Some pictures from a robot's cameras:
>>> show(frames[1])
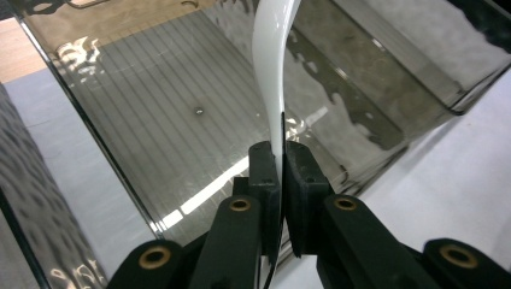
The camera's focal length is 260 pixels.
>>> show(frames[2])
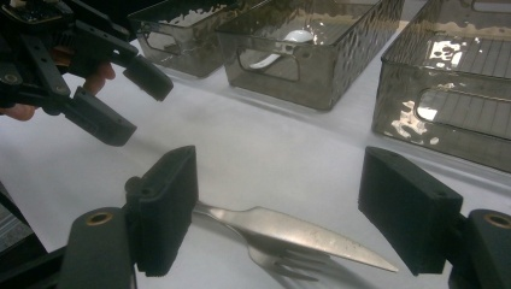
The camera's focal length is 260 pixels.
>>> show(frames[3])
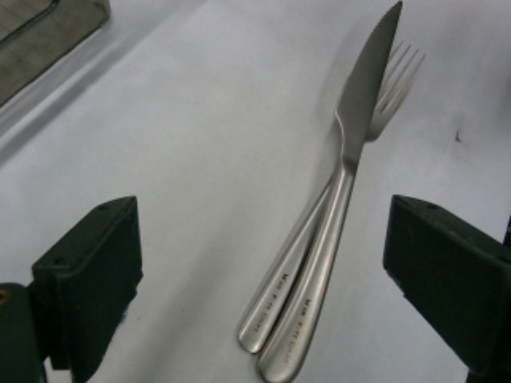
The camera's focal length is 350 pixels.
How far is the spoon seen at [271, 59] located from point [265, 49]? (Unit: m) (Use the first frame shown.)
0.005
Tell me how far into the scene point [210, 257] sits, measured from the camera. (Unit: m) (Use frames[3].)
0.166
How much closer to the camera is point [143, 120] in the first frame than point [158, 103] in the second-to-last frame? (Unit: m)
0.136
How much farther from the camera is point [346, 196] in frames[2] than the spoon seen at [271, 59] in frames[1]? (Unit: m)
0.118
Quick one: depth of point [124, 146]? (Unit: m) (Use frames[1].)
0.209
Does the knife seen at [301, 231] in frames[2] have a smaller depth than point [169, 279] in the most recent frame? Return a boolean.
False
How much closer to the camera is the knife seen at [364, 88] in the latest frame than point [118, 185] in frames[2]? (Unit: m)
0.056
